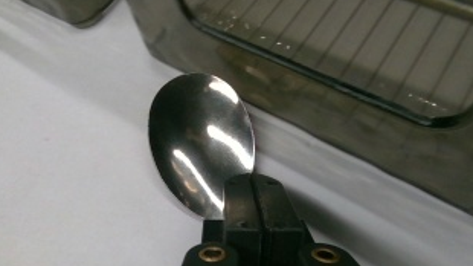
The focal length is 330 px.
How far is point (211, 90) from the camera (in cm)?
10.2
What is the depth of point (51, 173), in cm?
13.1
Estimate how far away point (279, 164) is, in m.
0.117
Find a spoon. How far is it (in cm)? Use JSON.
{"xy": [202, 138], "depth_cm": 10.2}
